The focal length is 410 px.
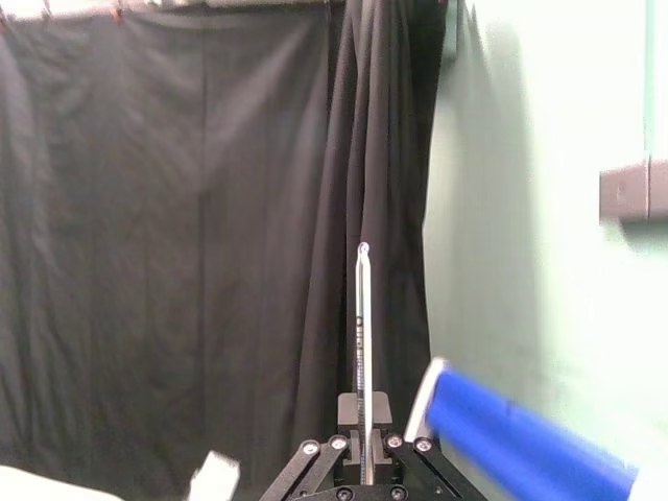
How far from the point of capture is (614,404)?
692 mm

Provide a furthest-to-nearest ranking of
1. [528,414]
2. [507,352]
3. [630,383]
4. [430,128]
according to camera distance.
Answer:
[430,128]
[507,352]
[630,383]
[528,414]

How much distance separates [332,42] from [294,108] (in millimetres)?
227

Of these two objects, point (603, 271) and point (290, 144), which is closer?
point (603, 271)

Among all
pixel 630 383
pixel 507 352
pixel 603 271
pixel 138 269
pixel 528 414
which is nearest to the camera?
pixel 528 414

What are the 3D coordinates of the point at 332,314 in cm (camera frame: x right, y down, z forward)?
(-1.5, 14.8, 105.6)

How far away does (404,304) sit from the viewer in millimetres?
1028

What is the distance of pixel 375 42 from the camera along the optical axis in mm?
1020

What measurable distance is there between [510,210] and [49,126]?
1387 millimetres

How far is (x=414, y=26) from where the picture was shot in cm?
110.3

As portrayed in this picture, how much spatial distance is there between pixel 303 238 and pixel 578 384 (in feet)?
2.42

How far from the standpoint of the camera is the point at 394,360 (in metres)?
0.98

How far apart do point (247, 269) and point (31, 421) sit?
0.77 metres

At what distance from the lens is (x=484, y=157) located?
1.08m

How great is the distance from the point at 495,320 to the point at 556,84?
0.55m

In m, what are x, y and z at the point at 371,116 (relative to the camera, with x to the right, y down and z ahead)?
(0.079, -0.340, 0.990)

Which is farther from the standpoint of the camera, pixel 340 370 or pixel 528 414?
pixel 340 370

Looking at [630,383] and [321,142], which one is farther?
[321,142]

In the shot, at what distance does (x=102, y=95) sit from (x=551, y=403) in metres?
1.49

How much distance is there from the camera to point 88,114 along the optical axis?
1.27 metres

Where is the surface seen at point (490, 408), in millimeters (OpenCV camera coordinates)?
(151, 151, 407)

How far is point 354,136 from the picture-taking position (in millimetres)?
1024

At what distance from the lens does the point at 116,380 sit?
121.7 centimetres
